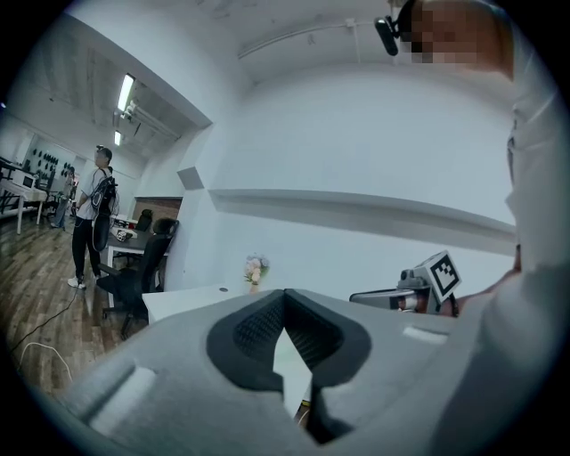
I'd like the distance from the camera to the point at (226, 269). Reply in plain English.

The distance from the camera to the point at (226, 269) is 102 centimeters.

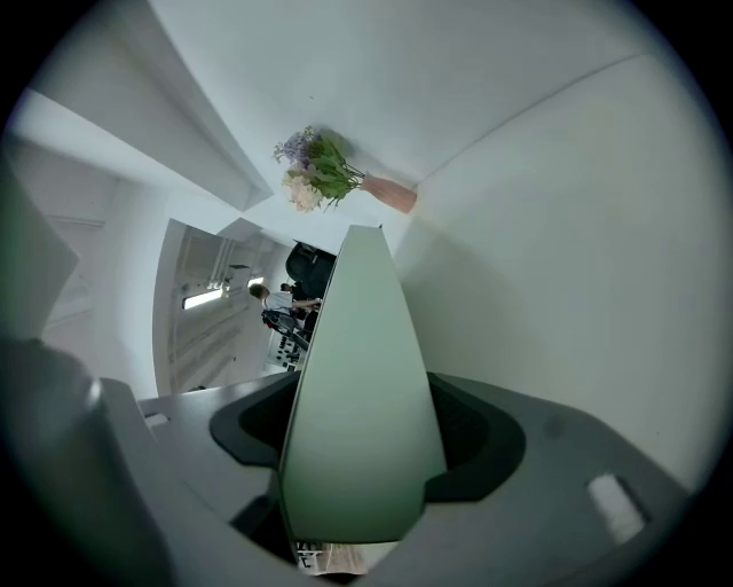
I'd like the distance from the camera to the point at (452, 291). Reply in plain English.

The distance from the camera to the point at (452, 291) is 19 centimeters.

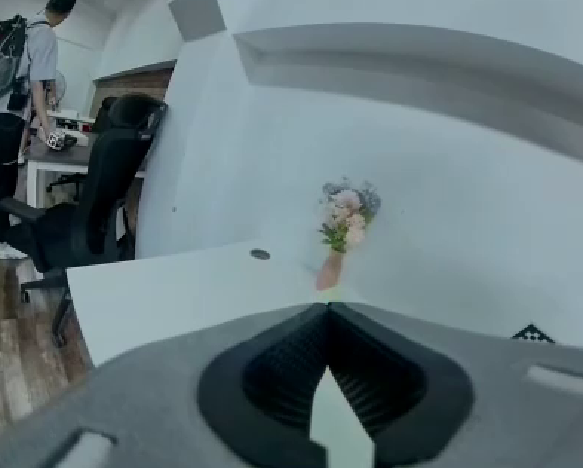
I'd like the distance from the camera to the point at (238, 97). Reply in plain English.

The distance from the camera to the point at (238, 97) is 85 centimeters.

